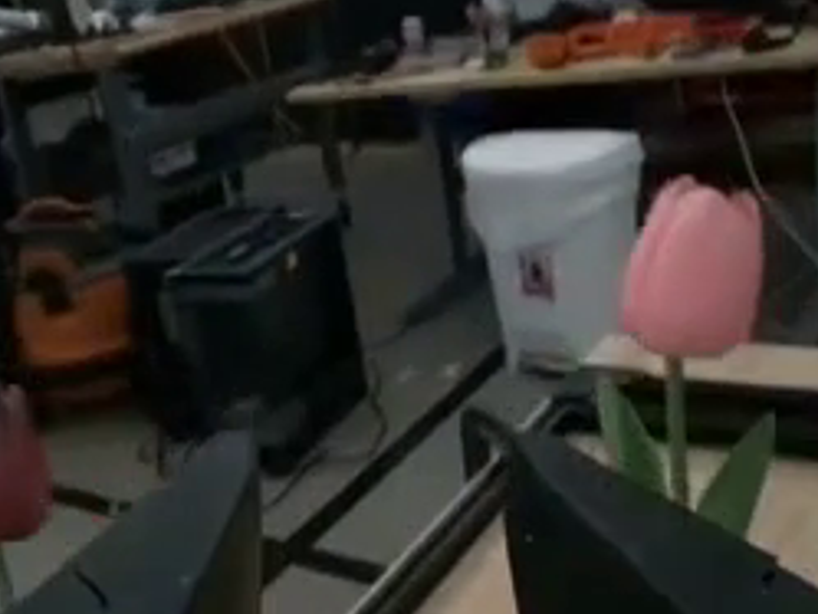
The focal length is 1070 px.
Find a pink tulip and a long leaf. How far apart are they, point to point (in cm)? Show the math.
Pink tulip: at (691, 274), depth ≈ 27.1 cm
Long leaf: at (744, 471), depth ≈ 28.5 cm
Gap across the image ≈ 5.6 cm
Depth gap = 28.5 - 27.1 = 1.4 cm
Straight-line distance = √(gap across the image² + depth gap²) = √(5.6² + 1.4²) = 5.8 cm
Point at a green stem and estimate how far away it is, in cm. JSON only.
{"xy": [671, 362], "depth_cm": 28.8}
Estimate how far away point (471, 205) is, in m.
2.748
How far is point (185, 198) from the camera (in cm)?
384.0
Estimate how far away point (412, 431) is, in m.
2.713
